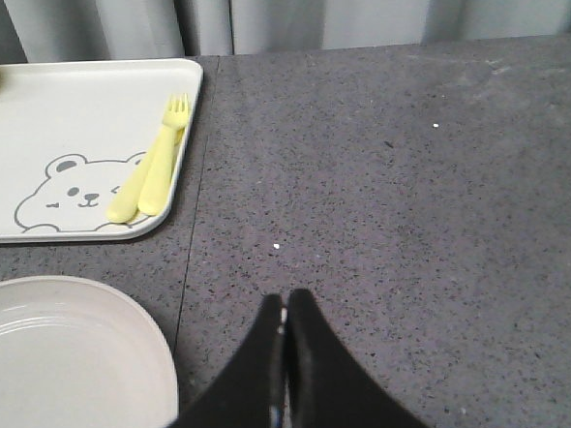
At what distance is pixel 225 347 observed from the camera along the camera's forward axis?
30.2 cm

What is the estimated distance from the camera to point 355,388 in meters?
0.074

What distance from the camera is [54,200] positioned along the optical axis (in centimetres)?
39.8

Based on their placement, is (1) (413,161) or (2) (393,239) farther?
(1) (413,161)

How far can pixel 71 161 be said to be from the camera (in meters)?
0.435

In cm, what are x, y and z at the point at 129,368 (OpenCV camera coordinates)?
(-9.3, 9.1, 28.8)

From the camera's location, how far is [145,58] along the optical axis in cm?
58.3

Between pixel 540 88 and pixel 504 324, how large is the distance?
0.308 metres

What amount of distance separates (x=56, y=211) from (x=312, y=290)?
0.219 m

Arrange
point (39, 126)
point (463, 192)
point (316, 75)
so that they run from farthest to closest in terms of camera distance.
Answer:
1. point (316, 75)
2. point (39, 126)
3. point (463, 192)

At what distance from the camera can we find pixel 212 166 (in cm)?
42.9

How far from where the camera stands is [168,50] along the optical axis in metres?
0.574

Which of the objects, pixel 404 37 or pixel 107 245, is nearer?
pixel 107 245

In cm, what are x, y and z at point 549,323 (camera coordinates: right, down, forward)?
(16.5, 6.9, 30.4)

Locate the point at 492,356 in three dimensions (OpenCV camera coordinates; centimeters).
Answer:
(12.3, 8.5, 29.0)

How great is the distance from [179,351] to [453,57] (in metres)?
0.452

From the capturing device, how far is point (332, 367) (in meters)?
0.080

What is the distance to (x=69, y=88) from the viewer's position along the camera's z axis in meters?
0.530

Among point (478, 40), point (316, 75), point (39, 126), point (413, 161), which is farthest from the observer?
point (478, 40)

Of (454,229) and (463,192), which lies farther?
(463,192)

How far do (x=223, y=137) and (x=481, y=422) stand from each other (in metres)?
0.317

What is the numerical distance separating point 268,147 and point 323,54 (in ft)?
0.636

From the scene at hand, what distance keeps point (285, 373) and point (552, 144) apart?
0.432 m
